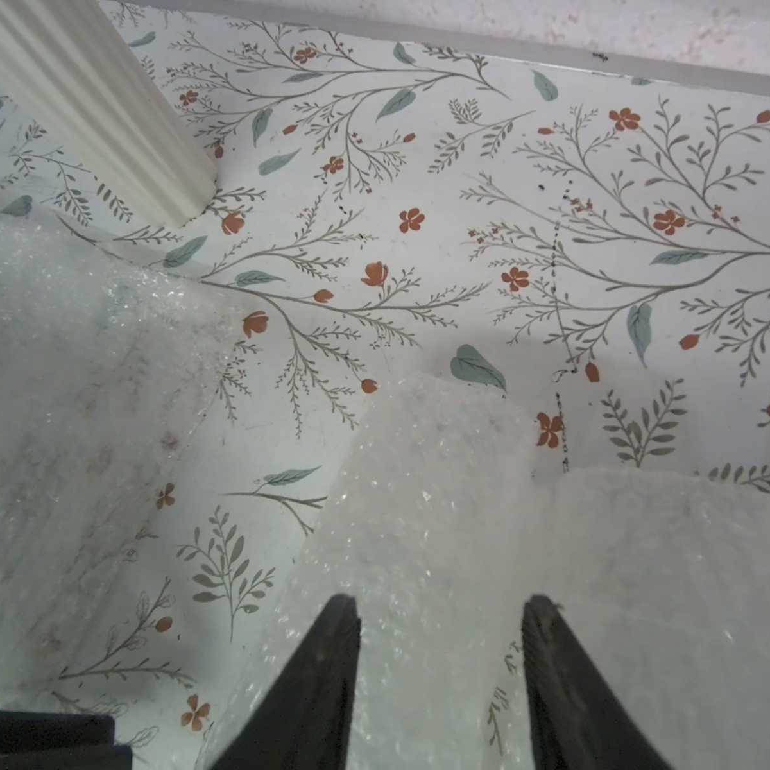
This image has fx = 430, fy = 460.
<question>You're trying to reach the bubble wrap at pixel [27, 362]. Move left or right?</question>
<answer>Left.</answer>
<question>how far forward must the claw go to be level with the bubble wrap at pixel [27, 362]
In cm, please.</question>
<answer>17.1 cm.</answer>
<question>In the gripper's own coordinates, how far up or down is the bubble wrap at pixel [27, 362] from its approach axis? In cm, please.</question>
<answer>Down by 2.0 cm.</answer>
